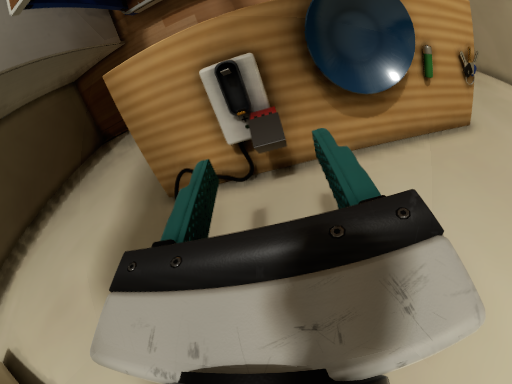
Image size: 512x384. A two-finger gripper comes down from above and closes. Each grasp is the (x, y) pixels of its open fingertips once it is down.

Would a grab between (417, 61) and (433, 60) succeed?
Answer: Yes

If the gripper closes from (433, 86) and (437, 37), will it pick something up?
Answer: No

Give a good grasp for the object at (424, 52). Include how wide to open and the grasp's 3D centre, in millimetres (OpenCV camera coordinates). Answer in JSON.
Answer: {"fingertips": [[424, 86], [425, 34]], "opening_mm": 82, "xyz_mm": [251, -194, 225]}

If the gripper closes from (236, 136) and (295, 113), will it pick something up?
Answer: Yes

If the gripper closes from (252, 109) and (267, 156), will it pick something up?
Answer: Yes

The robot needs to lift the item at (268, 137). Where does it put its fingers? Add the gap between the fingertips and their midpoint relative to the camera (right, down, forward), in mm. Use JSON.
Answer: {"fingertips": [[244, 138], [291, 125]], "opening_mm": 58, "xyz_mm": [14, -71, 257]}

